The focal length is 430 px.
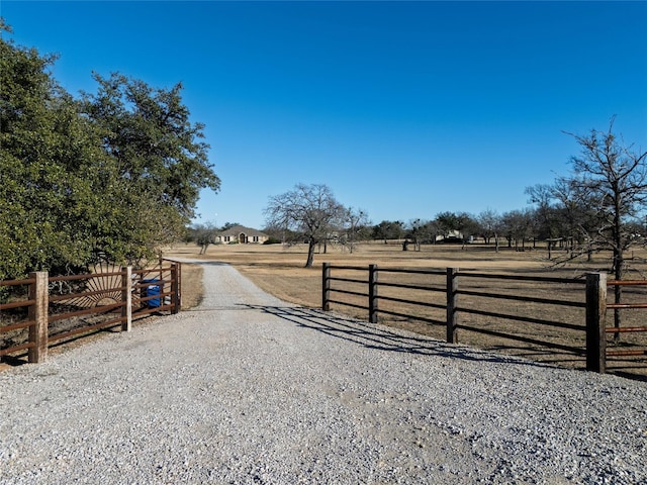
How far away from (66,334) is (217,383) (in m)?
4.01

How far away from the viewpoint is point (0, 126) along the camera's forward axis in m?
9.99

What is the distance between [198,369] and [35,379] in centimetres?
206

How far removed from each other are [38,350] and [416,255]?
62.0m

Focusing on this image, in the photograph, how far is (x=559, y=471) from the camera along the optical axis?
3193mm

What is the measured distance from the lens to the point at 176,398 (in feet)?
15.9

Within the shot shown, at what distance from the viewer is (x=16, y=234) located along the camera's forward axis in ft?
27.2

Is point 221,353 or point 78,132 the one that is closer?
point 221,353

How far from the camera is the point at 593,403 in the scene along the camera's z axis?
455cm

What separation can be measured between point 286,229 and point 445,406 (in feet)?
126

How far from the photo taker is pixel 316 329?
9086 millimetres

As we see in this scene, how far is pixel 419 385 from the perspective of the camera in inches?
208

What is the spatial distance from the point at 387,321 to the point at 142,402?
22.8ft

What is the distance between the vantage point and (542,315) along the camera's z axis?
12305 millimetres

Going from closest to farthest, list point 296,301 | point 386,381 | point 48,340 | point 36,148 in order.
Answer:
point 386,381, point 48,340, point 36,148, point 296,301

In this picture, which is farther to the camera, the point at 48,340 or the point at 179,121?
the point at 179,121

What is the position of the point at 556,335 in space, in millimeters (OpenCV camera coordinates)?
(5086, 2041, 9336)

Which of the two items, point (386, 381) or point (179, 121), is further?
point (179, 121)

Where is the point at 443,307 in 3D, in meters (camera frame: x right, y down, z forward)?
(2.29, 1.24, 8.16)

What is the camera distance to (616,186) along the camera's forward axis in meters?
9.91

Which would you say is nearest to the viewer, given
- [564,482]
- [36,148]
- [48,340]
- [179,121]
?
[564,482]

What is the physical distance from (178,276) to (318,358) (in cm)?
728

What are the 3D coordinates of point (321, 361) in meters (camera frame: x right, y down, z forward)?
(-0.02, 1.80, 6.48)
